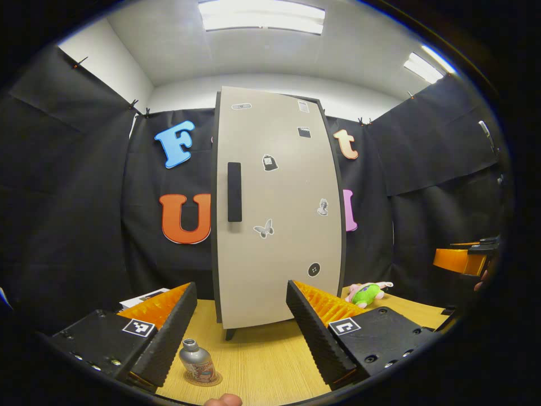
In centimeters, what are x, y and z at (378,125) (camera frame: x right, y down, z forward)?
(82.8, -63.9, 105.6)

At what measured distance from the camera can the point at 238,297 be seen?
0.36 meters

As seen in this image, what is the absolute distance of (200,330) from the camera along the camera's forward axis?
479 mm

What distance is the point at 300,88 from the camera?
1.52 m

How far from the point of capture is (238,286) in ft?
1.21

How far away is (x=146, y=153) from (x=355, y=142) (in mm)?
1398

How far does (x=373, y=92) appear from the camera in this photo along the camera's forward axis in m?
1.65

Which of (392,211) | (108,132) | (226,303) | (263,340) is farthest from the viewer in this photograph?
(392,211)

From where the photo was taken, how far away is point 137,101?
2.737 ft

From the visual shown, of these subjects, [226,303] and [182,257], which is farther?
[182,257]

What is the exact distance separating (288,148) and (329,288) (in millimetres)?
480

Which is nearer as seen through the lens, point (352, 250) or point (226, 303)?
point (226, 303)

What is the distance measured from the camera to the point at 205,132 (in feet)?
3.26

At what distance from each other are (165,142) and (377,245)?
1540mm

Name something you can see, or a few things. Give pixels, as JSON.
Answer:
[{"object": "coaster", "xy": [212, 379]}, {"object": "cabinet door", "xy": [275, 214]}, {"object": "bottle", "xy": [196, 362]}, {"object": "wooden table", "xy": [258, 361]}]

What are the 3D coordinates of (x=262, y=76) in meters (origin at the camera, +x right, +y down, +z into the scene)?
(-0.024, -1.585, 1.538)

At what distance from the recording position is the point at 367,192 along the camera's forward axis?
106.0cm

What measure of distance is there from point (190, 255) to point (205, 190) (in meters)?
0.39
